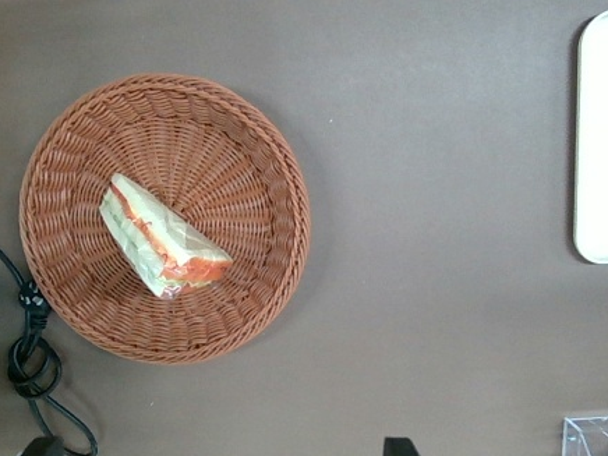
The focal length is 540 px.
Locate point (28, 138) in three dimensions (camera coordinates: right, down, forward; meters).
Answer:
(-0.296, -0.096, 0.570)

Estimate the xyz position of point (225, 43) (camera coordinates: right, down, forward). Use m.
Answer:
(-0.083, -0.190, 0.574)

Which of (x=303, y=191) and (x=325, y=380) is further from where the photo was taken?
(x=325, y=380)

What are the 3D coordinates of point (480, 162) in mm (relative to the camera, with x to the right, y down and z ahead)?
(191, -70, 609)

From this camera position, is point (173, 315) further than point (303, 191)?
Yes

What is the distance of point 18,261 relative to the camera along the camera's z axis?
0.585 metres

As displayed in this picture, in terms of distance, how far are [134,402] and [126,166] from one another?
277mm

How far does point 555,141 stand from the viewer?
2.005 feet

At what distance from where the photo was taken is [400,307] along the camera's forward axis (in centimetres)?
62.5

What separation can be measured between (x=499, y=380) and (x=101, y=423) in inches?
18.93

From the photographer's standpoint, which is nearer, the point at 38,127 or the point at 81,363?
the point at 38,127

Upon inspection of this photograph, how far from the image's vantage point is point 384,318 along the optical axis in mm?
626

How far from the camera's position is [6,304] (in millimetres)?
591

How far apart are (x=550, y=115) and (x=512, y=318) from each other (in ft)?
0.749

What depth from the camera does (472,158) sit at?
23.92 inches

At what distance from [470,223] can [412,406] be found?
0.227 metres

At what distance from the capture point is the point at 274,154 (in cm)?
53.6

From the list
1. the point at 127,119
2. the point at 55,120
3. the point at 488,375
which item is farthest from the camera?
the point at 488,375

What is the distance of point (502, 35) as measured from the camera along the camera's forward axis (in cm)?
59.3

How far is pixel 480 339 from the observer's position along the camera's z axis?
637 mm

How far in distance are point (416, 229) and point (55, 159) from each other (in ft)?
1.279

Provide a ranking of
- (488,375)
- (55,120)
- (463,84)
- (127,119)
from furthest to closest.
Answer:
(488,375)
(463,84)
(127,119)
(55,120)

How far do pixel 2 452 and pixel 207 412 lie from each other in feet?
0.845
